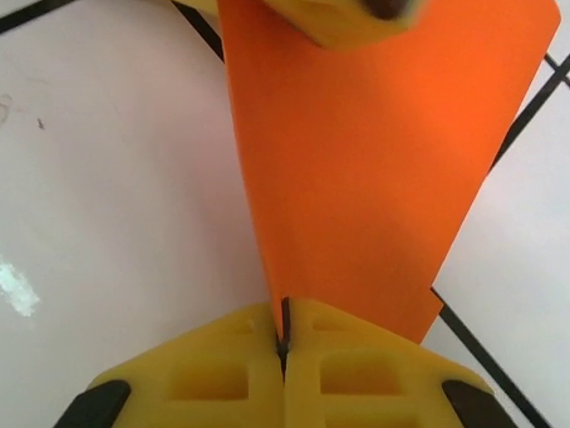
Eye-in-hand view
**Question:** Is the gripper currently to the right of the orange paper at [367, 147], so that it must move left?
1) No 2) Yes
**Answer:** 1

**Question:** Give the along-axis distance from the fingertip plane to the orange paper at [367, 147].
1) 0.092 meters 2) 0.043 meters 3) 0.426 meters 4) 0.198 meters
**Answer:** 2

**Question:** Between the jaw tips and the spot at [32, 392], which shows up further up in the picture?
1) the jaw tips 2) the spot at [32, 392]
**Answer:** 1

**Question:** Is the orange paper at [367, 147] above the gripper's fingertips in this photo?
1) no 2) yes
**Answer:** 2

